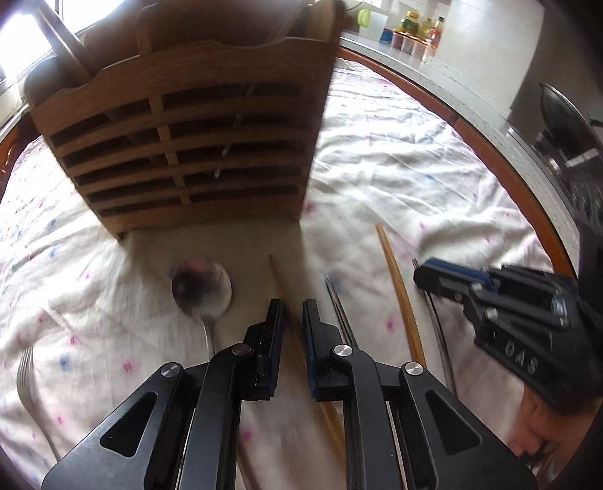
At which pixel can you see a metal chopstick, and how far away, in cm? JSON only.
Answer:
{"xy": [339, 305], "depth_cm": 13.1}

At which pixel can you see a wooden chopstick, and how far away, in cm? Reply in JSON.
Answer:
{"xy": [279, 277], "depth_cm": 13.7}

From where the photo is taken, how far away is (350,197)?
0.177 m

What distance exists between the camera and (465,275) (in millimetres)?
113

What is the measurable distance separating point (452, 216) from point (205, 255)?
0.214m

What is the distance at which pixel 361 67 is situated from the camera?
375 millimetres

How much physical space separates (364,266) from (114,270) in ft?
0.556

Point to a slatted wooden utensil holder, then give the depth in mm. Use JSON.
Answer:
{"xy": [188, 150], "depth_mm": 99}

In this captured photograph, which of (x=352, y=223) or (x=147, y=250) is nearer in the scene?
(x=147, y=250)

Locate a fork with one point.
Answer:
(26,381)

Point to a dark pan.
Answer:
(565, 124)

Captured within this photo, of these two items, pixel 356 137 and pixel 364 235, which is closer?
pixel 364 235

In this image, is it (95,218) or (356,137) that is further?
(356,137)

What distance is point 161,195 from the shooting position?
115mm

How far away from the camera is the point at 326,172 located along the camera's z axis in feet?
0.622

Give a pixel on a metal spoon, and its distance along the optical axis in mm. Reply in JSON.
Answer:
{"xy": [201, 292], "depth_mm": 115}

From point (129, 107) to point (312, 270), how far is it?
0.132 meters

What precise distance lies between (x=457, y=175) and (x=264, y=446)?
317 mm

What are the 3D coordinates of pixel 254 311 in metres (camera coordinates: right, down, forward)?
(-0.020, 0.036, 0.125)

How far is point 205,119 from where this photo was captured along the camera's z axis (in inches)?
3.35

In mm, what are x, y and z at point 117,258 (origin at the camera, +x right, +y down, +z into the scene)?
(-120, 7, 129)

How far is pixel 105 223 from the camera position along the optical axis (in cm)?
12.1

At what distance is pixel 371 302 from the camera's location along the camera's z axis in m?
0.134
